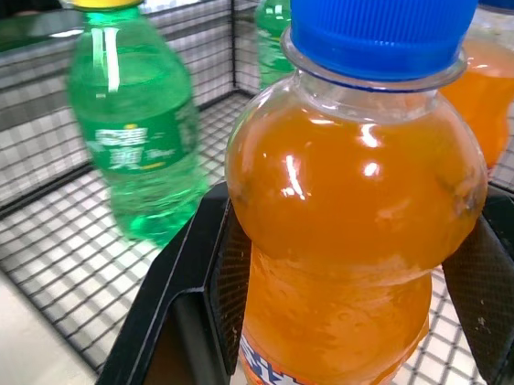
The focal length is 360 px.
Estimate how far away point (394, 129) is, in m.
0.06
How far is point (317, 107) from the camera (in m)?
0.07
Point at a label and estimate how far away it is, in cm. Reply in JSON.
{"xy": [149, 144], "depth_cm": 18.2}
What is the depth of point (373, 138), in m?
0.06
